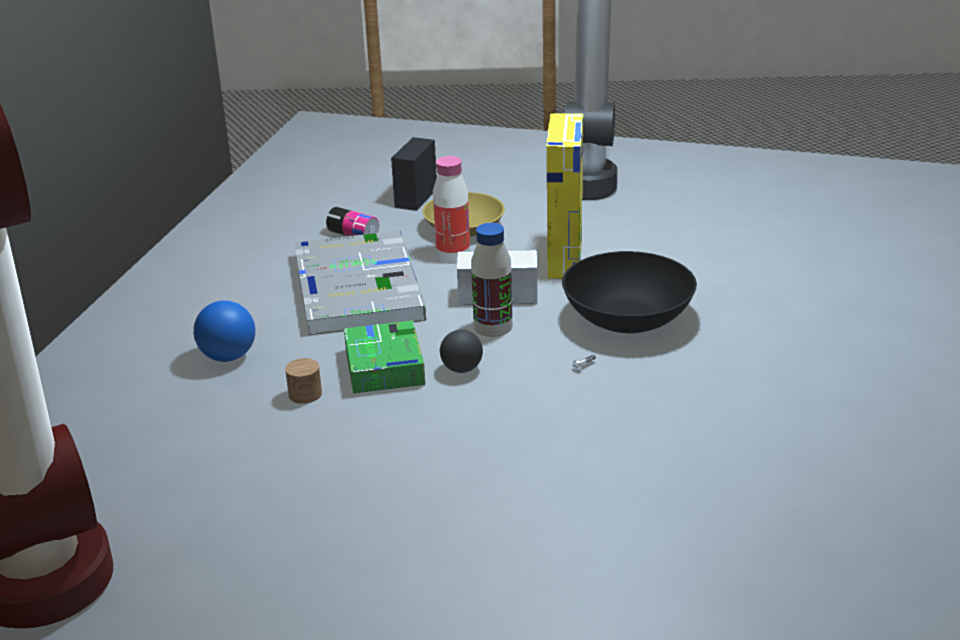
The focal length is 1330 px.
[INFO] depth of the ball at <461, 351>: 4.6 ft
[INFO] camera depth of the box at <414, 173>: 5.7 ft
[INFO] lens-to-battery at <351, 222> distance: 5.5 ft
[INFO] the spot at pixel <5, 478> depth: 3.4 ft
